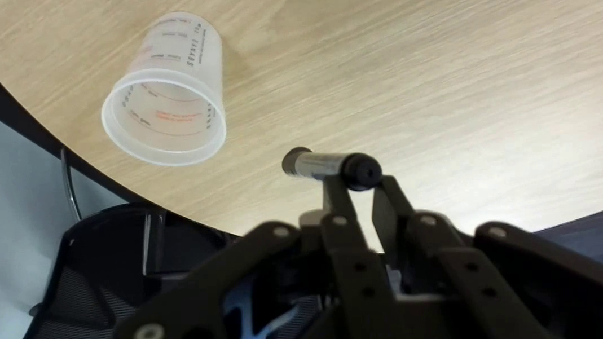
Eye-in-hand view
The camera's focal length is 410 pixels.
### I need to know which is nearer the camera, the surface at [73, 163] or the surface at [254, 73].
The surface at [254, 73]

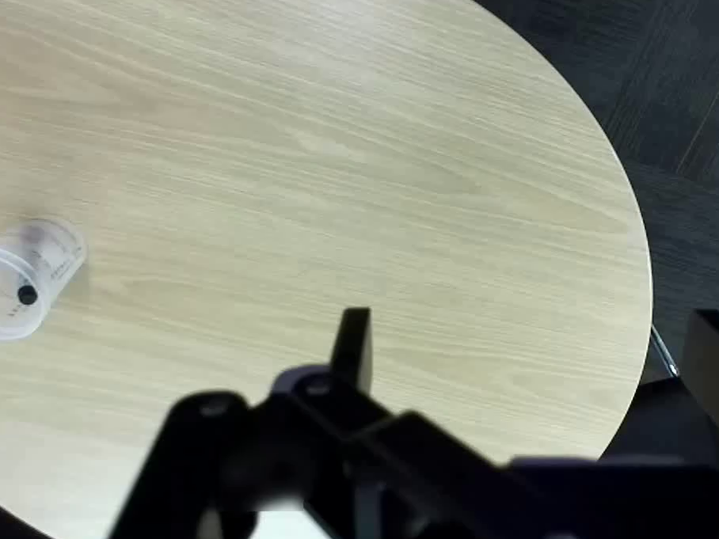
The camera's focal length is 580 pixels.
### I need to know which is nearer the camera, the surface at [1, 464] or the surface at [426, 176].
The surface at [426, 176]

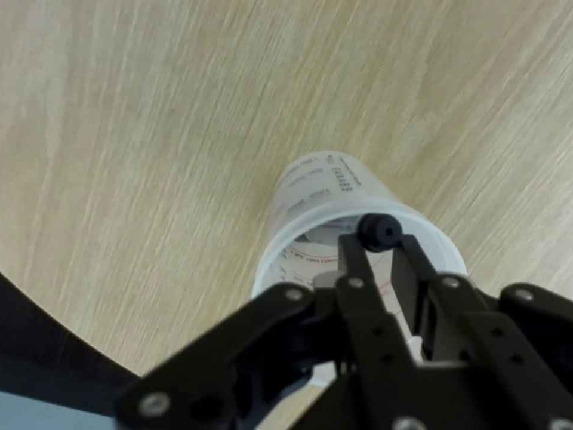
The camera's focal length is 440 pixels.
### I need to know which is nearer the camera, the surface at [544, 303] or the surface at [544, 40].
The surface at [544, 303]

